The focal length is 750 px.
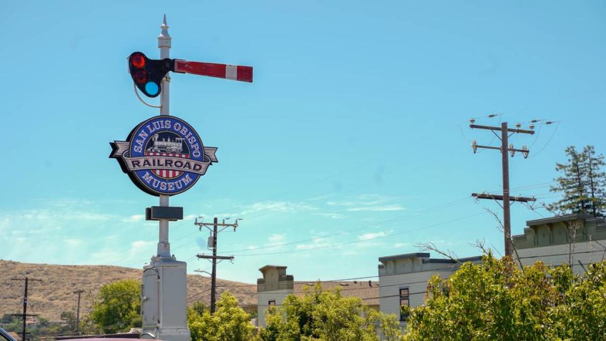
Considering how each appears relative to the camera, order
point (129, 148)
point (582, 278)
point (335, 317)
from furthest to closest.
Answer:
point (335, 317) → point (129, 148) → point (582, 278)

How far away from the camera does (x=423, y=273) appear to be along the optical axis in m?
45.9

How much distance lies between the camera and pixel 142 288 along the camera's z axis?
21.9 meters

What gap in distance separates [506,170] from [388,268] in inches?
730

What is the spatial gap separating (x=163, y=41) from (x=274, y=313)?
3164 centimetres

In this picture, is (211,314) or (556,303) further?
(211,314)

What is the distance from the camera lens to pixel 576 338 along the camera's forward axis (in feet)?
42.0

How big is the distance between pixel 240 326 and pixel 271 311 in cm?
559

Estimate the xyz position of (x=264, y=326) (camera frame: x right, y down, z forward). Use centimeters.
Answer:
(-309, 1262, 6088)

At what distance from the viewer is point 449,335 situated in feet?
45.0

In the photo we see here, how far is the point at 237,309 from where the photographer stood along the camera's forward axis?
153ft

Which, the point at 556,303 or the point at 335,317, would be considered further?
the point at 335,317

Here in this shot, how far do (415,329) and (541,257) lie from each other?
91.7ft

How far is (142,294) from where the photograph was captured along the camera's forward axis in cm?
2188

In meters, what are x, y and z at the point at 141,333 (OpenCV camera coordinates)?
(-4.10, 4.14, 19.09)

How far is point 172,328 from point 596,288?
11799 mm

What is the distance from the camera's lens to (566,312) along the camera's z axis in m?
13.1

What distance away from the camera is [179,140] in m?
22.4

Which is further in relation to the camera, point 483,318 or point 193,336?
point 193,336

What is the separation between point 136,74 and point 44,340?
10701 mm

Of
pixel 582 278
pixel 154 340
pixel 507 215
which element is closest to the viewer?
pixel 154 340

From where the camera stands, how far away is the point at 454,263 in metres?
45.9

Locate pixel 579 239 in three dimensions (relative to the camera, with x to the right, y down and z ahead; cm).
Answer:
(1413, 354, 3853)
